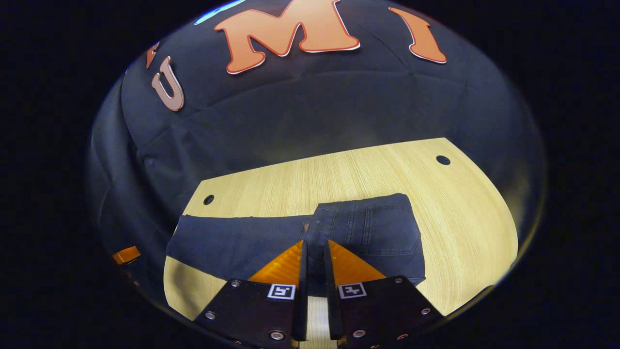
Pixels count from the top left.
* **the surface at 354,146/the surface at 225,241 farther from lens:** surface at 354,146
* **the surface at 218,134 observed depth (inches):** 18
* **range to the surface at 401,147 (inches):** 20
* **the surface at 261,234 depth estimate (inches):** 13
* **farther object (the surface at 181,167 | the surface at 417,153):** surface at 181,167
